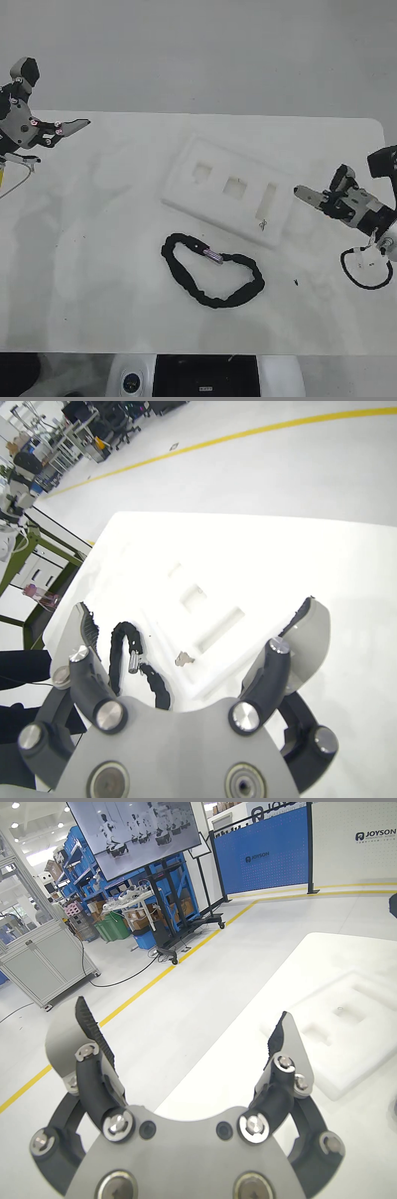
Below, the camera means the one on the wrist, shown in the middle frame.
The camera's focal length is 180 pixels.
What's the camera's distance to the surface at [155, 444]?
Roughly 248.6 cm
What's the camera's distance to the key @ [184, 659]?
Roughly 27.7 cm
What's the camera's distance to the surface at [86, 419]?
Roughly 287.7 cm
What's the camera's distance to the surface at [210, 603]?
Roughly 32.6 cm
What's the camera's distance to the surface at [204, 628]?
Roughly 31.1 cm
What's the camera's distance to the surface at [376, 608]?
Roughly 24.0 cm
